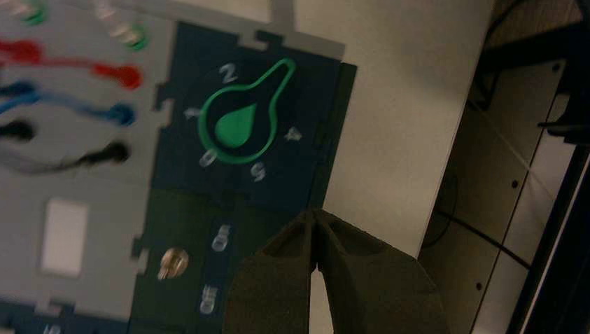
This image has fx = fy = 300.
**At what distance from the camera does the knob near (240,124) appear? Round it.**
0.16 metres

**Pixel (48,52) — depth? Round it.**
0.17 metres

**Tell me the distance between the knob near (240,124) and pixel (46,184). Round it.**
0.13 metres

